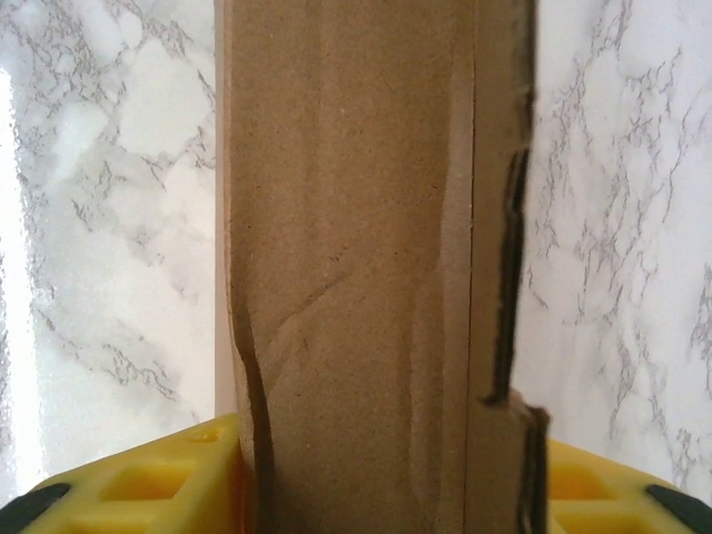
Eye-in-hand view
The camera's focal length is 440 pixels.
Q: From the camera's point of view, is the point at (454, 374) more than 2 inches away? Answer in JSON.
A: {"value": true}
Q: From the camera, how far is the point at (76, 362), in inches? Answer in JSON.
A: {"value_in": 8.3}
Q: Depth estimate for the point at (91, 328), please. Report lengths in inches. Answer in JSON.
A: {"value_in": 8.3}
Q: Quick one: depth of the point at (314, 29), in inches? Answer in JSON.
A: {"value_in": 3.1}
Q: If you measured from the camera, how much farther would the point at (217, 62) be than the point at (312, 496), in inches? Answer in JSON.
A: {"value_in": 5.8}
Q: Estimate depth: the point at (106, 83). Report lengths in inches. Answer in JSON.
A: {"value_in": 8.4}
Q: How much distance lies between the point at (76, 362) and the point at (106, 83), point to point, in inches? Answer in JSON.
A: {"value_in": 5.4}
